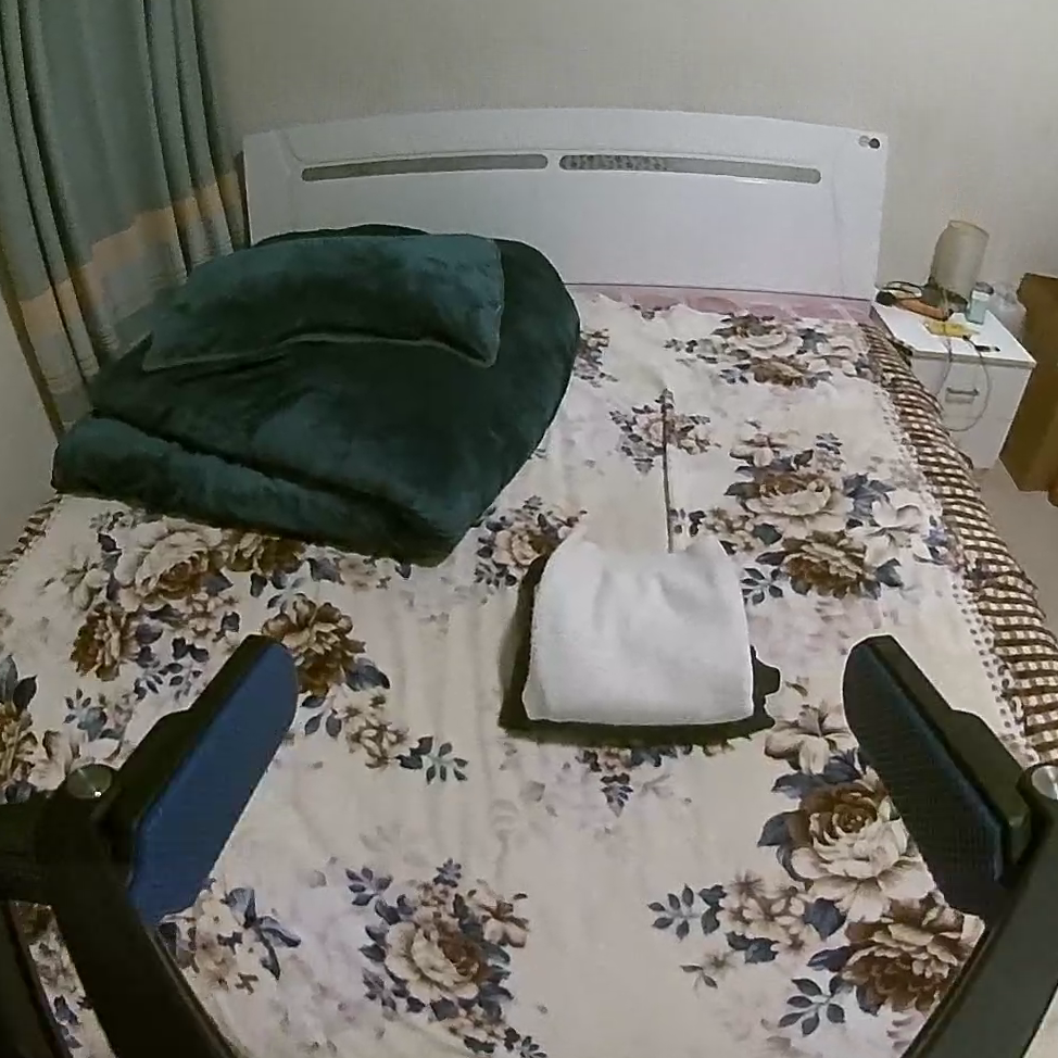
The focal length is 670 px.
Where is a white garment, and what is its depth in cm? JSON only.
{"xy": [637, 637], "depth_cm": 68.7}
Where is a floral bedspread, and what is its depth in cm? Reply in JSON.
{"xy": [443, 911], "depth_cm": 51.7}
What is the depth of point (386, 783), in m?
0.636
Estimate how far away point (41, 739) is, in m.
0.593
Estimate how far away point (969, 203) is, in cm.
156.8
